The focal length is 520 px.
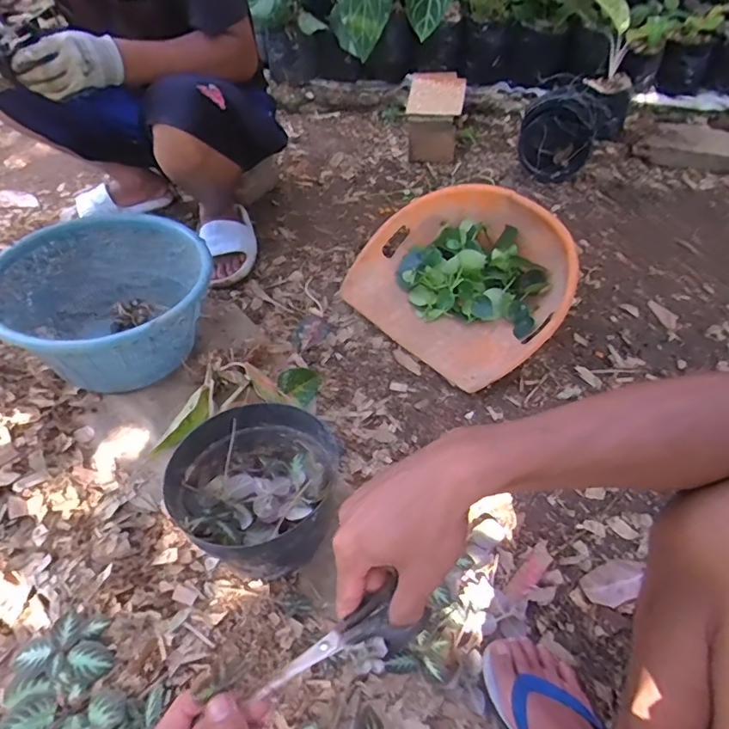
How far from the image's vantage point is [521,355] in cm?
96.0

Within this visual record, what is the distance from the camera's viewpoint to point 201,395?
0.925 m

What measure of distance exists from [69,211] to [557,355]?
122.7 cm

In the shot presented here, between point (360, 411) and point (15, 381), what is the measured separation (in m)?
0.619

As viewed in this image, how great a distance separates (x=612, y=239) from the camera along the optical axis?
120.4 centimetres

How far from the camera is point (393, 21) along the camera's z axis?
5.275ft

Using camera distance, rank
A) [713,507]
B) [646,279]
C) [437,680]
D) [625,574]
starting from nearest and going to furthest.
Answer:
[713,507], [437,680], [625,574], [646,279]

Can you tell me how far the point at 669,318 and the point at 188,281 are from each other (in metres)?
0.953

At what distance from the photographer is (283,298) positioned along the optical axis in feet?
3.781

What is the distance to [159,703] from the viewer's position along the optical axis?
1.865ft

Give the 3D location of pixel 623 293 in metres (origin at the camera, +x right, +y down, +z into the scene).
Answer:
(0.542, -0.148, 1.089)

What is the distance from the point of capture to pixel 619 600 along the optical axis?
0.720 meters

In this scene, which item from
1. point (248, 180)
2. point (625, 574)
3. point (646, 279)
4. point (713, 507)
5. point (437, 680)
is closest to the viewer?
point (713, 507)

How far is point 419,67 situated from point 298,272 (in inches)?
35.98

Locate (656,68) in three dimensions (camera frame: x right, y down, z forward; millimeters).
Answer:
(855, -868, 1528)

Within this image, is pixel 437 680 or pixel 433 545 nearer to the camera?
pixel 433 545

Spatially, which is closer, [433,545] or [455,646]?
[433,545]

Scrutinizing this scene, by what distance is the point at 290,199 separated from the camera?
141.1cm

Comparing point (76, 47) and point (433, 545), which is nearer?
point (433, 545)

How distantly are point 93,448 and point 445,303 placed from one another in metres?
0.702

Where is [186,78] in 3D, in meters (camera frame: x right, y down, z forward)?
(-0.291, -0.466, 0.851)

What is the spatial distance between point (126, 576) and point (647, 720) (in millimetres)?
620

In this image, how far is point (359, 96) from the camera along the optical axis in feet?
5.669
